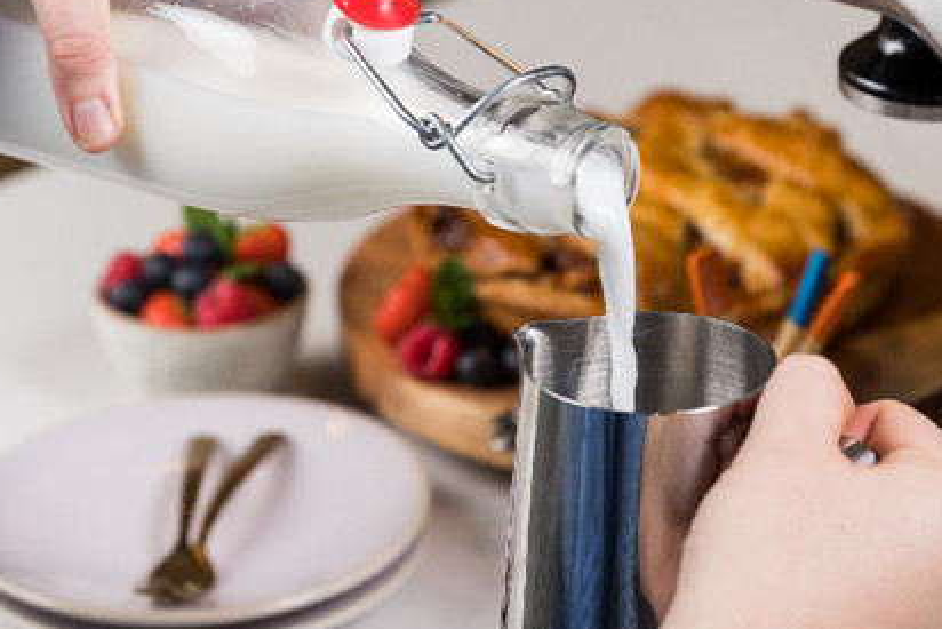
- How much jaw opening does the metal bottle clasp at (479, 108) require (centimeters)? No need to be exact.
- 4 centimeters.
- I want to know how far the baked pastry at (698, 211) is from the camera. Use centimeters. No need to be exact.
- 136 centimeters.
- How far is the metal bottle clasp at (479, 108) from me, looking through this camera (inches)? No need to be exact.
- 35 inches.
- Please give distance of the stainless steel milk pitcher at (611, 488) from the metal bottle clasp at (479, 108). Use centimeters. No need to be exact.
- 12 centimeters.
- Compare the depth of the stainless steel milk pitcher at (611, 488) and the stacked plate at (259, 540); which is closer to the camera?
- The stainless steel milk pitcher.
